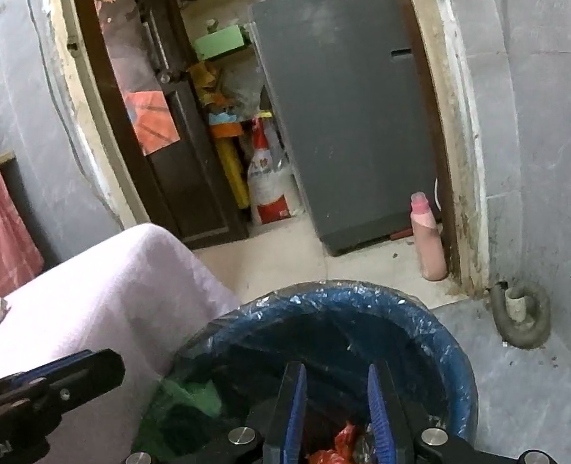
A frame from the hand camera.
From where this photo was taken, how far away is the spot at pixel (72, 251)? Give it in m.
0.706 metres.
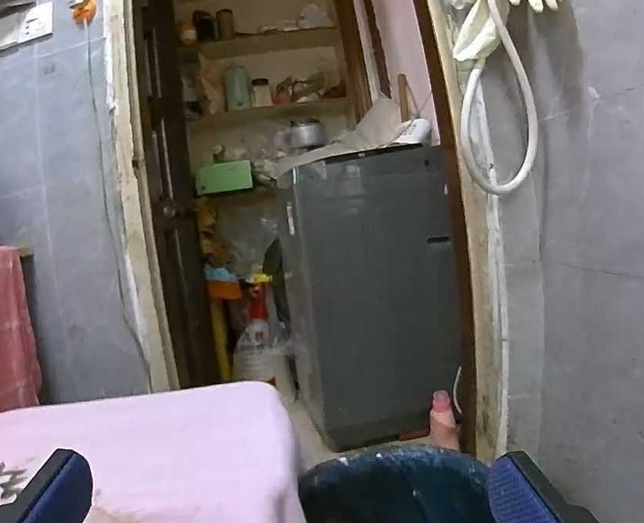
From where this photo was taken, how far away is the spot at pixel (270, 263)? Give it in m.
1.921 metres.
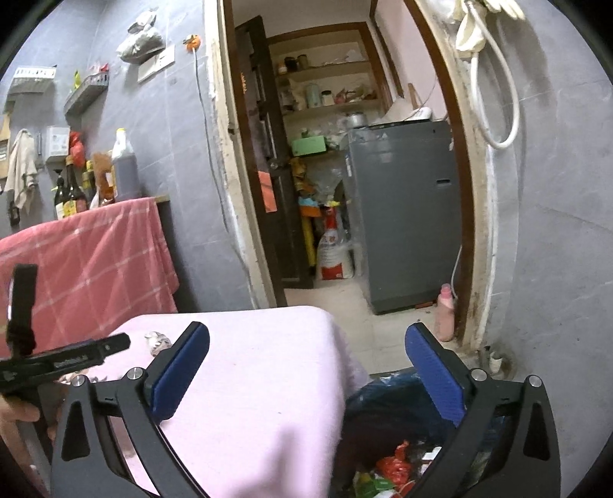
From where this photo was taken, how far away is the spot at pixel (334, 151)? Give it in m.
1.621 metres.
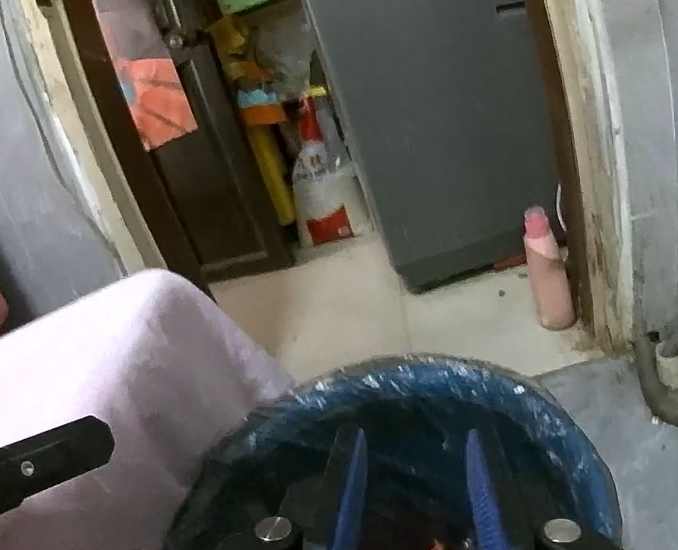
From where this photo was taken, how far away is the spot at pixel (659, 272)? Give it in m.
0.644 metres.
